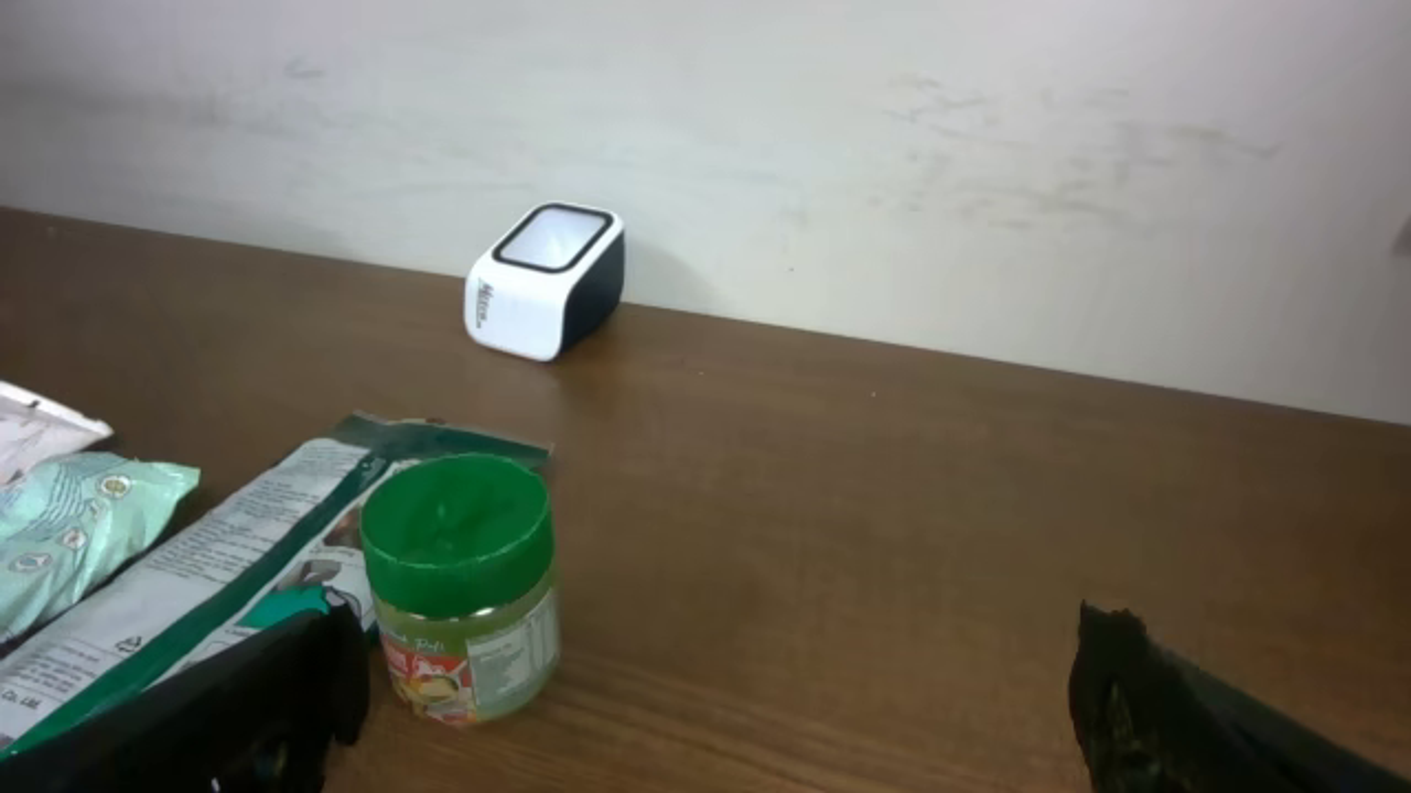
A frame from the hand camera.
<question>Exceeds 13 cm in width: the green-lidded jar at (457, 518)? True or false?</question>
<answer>false</answer>
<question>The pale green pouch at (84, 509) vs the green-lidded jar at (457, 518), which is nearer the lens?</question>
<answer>green-lidded jar</answer>
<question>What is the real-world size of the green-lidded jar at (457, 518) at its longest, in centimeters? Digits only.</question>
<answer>9.8</answer>
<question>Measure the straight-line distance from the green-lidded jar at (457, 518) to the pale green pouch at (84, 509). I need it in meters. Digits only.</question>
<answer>0.189</answer>
